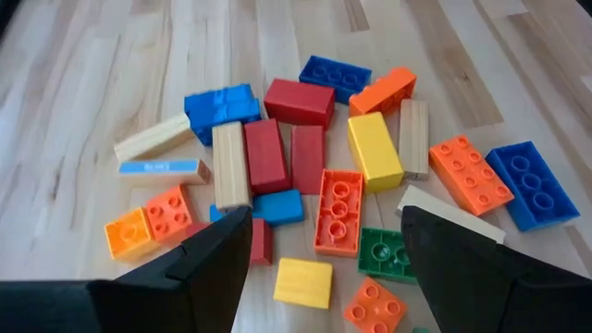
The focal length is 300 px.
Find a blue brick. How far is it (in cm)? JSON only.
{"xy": [278, 208], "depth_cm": 24.2}
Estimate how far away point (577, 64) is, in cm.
29.4
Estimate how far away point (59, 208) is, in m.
0.278
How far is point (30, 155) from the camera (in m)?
0.311
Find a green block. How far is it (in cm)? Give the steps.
Position in the image: (383, 259)
Endpoints: (386, 278), (391, 231)
Apparent span = √((391 − 386)² + (278 − 231)²) = 47 px
Actual span ≈ 3.4 cm
Depth = focal length × actual span / apparent span = 300 × 3.4 / 47 = 21.7 cm
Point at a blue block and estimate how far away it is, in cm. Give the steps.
Position in the image: (541, 207)
Endpoints: (500, 147), (551, 225)
Apparent span = √((551 − 500)² + (225 − 147)²) = 93 px
Actual span ≈ 6.5 cm
Depth = focal length × actual span / apparent span = 300 × 6.5 / 93 = 21.0 cm
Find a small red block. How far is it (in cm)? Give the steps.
Position in the image: (307, 160)
Endpoints: (307, 126), (307, 193)
Apparent span = 193 − 126 = 67 px
Actual span ≈ 5.9 cm
Depth = focal length × actual span / apparent span = 300 × 5.9 / 67 = 26.4 cm
